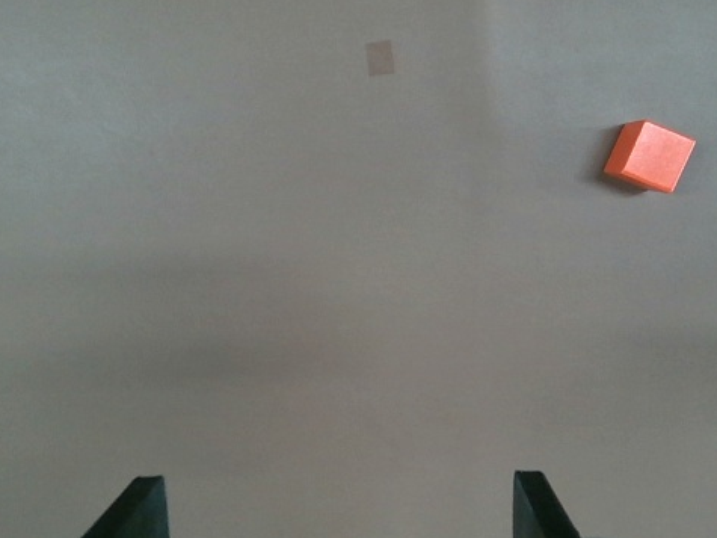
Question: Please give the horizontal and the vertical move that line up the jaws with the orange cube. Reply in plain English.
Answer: 240 millimetres to the right and 123 millimetres up, roughly.

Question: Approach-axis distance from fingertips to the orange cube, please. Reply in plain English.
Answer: Estimated 347 millimetres.

